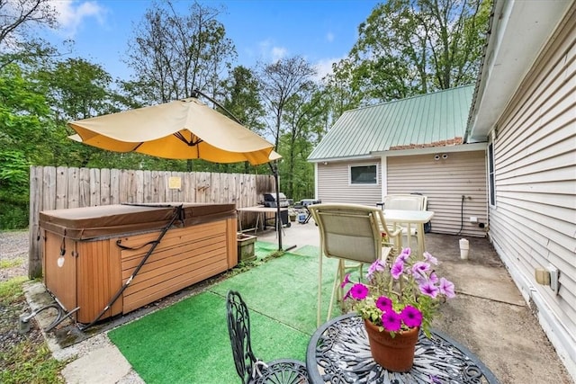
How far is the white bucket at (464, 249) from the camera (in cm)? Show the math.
Endpoints: (463, 238), (465, 259)
Physical span ≈ 37.6 cm
Apparent span = √((465 − 463)² + (259 − 238)²) = 21 px
Focal length ≈ 240 px
Depth = focal length × physical span ÷ apparent span = 240 × 37.6 ÷ 21 = 429.7 cm
